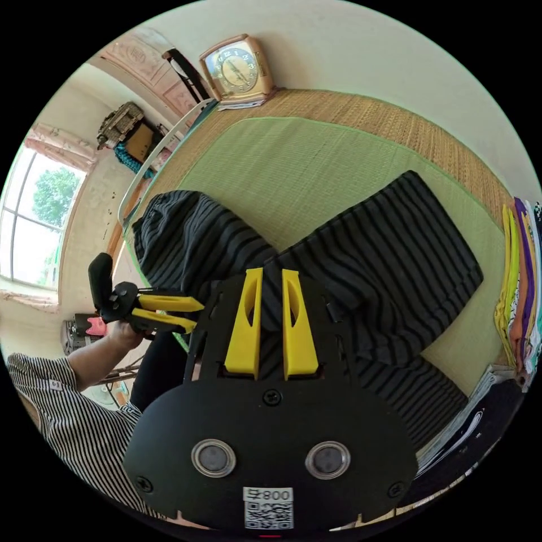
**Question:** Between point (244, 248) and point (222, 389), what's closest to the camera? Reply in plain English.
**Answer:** Point (222, 389) is closer.

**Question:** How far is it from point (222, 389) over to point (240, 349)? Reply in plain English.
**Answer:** Close to 21 millimeters.

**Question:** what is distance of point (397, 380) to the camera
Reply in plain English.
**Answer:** Maybe 195 millimeters.

